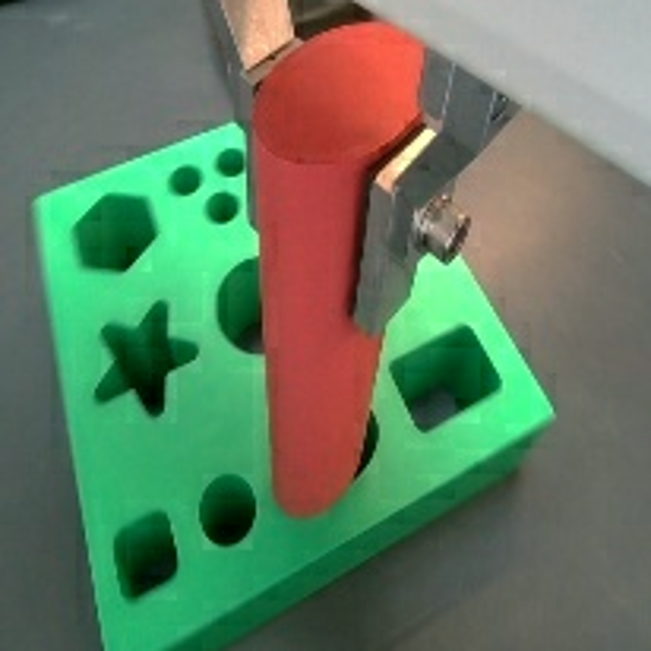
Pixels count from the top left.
[INFO] pixel [393, 260] or pixel [576, 7] in front: pixel [576, 7]
[INFO] pixel [513, 516] or pixel [131, 456] in front: pixel [131, 456]
[INFO] pixel [23, 339] or pixel [257, 646] in front: pixel [257, 646]
